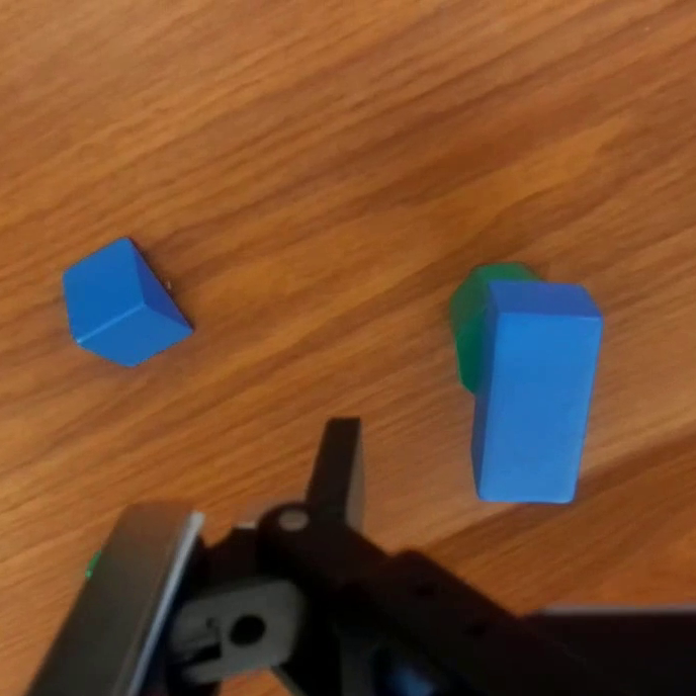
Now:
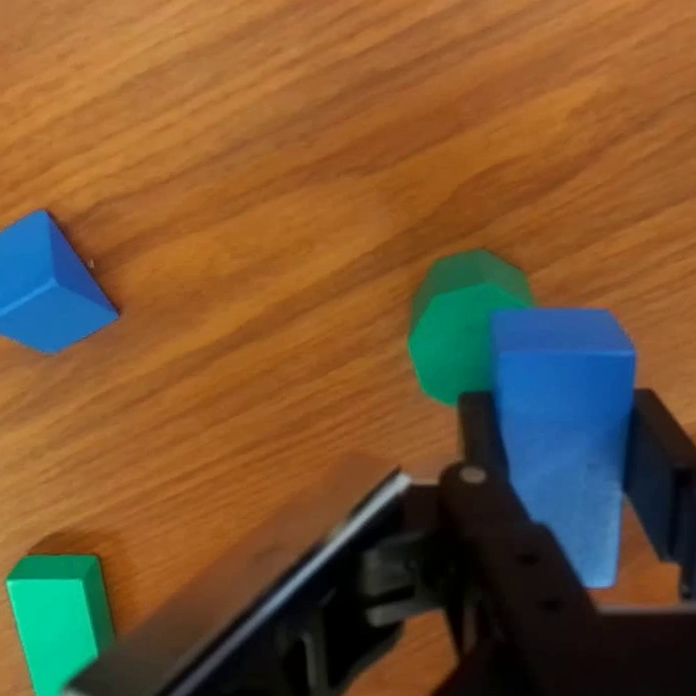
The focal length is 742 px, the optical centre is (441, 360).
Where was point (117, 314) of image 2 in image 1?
[192, 329]
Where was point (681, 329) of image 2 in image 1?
[694, 334]
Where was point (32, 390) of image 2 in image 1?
[111, 399]
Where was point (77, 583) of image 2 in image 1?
hidden
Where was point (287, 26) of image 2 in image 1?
[351, 75]
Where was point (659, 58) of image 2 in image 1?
[678, 100]
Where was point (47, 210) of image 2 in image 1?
[130, 238]
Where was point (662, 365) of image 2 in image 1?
[678, 368]
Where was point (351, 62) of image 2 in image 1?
[408, 105]
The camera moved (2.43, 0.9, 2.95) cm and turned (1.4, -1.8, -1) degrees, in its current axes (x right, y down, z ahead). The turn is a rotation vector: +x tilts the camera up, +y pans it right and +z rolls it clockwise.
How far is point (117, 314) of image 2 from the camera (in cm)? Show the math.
Match in image 1: (192, 329)
Lens distortion: small
Corrected for the turn = (192, 329) rotated by (-1.4, 1.8, 1) degrees = (218, 343)
Shift in x = 218 - 117 = 101 px
Pixels from centre = 218 - 441 = -223 px
Depth = (focal length × move right - pixels from centre × move ahead) / shift = (742 × 2.43 - (-223) × 2.95) / 101 = (1803.06 - (-657.85)) / 101 = 2460.91 / 101 = 24.4 cm
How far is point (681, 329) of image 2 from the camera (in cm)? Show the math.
Match in image 1: (694, 334)
Lens distortion: small
Corrected for the turn = (694, 334) rotated by (-1.4, 1.8, 1) degrees = (720, 357)
Shift in x = 720 - 681 = 39 px
Pixels from centre = 720 - 441 = 279 px
Depth = (focal length × move right - pixels from centre × move ahead) / shift = (742 × 2.43 - 279 × 2.95) / 39 = (1803.06 - 823.05) / 39 = 980.01 / 39 = 25.1 cm
